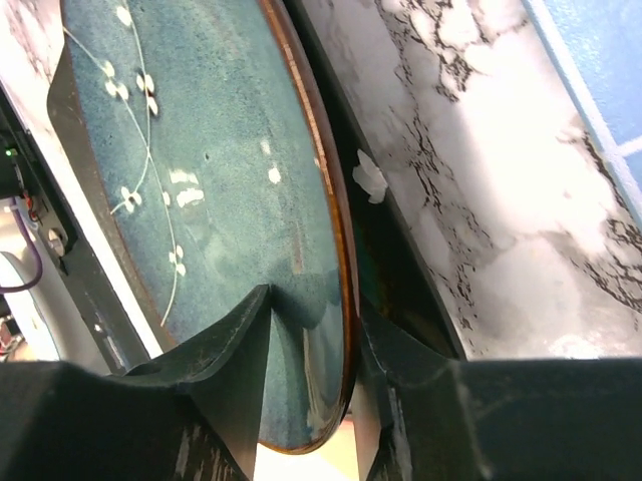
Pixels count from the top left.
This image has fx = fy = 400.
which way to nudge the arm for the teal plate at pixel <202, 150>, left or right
Left
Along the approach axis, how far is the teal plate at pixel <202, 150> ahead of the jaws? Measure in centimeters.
5.7 cm
